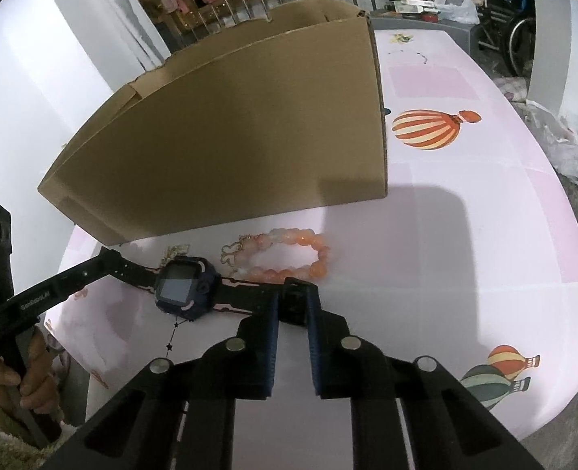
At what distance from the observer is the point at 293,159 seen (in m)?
0.130

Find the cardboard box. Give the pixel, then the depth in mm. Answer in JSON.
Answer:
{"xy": [233, 131], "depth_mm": 114}

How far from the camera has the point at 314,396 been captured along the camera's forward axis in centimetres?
10.7

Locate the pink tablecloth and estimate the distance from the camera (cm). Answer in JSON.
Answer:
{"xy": [476, 252], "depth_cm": 11.5}

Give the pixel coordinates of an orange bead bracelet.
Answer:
(289, 252)

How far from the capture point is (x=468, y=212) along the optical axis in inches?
5.09

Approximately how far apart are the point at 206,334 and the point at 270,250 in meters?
0.069

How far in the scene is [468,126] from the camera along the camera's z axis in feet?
0.539

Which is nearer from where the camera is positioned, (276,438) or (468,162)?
(276,438)

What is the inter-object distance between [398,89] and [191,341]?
0.994 ft

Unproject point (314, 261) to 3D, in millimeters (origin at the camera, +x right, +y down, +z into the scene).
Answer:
(15, 16, 148)

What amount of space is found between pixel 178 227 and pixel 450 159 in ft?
0.737

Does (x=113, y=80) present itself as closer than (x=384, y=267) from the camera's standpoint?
No

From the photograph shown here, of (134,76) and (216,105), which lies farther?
(134,76)

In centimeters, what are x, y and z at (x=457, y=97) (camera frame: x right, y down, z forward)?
(17.7, -14.5, 18.9)

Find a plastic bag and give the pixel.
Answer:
(577, 151)

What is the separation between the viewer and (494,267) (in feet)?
0.350

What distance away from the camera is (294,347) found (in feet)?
0.408

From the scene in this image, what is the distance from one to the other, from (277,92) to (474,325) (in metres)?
0.148

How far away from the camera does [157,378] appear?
5.9 cm

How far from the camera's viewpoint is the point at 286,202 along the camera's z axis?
16.4cm

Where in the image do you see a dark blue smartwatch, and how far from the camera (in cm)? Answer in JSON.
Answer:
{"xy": [182, 289], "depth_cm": 14.8}
